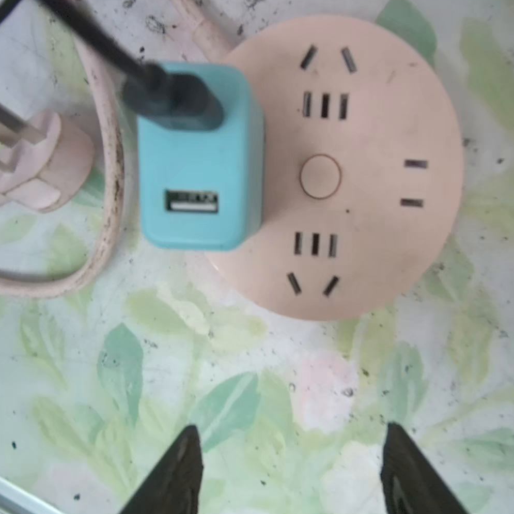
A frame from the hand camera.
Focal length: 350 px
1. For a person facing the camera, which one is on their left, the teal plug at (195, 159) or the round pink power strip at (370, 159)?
the round pink power strip
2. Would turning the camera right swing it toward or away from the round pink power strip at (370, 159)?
toward
